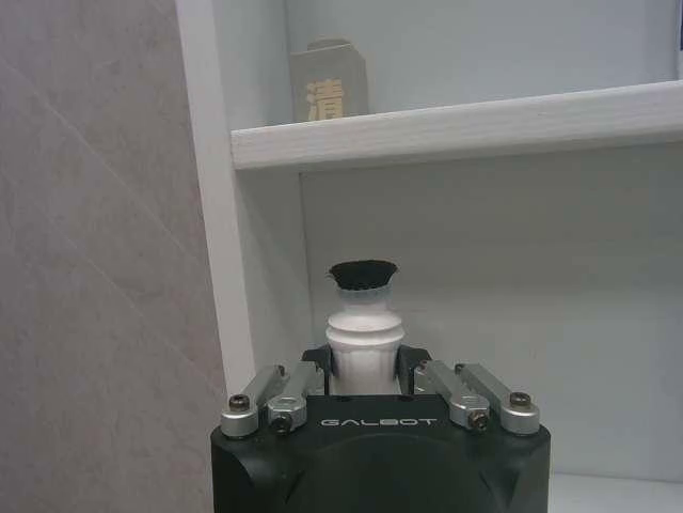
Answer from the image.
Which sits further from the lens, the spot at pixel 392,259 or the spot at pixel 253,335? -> spot at pixel 392,259
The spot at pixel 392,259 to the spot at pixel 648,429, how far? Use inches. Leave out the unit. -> 7.0
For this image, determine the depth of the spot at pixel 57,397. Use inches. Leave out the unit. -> 13.8
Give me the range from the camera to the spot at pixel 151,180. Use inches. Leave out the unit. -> 11.6
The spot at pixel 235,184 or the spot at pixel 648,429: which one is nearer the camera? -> spot at pixel 235,184
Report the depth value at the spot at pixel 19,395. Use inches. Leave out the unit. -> 14.2
